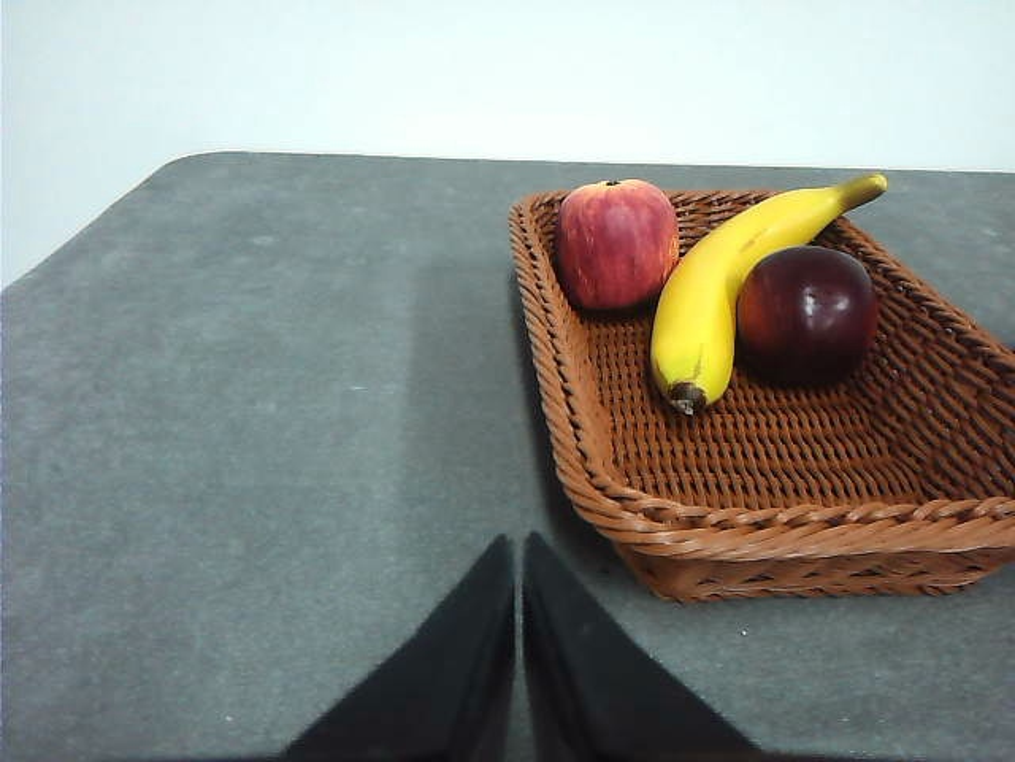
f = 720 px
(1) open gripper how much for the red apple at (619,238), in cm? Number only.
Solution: 6.5
